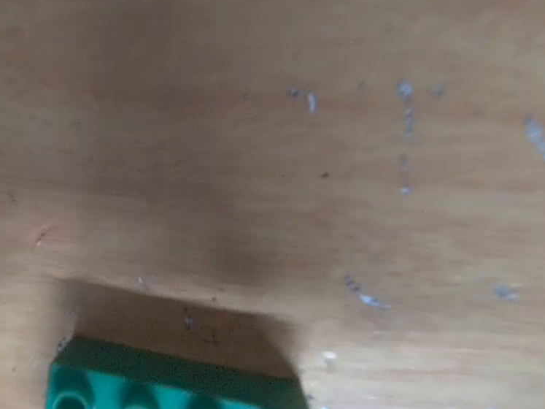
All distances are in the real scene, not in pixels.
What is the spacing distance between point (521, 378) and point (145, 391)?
0.10 metres

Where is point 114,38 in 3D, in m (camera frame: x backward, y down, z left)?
(-0.117, -0.037, 0.038)

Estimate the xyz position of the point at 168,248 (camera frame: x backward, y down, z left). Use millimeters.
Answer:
(-124, 11, 27)

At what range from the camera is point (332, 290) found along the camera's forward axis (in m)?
0.13

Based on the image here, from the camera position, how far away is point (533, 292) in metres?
0.14

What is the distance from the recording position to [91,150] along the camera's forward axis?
11.9 cm

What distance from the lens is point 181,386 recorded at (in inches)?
4.34

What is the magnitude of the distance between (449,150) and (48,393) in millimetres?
109

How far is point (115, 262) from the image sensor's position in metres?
0.12

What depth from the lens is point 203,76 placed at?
0.12 meters

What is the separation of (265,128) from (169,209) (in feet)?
0.10

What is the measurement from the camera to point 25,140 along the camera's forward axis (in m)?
0.12

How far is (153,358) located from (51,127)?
6.1 centimetres

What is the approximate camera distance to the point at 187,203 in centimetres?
12.3

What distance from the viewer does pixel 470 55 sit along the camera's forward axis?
0.422ft

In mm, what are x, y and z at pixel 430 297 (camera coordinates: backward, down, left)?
(-133, 23, -38)

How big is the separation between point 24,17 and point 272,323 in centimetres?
9.5

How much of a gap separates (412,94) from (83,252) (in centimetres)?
8.7
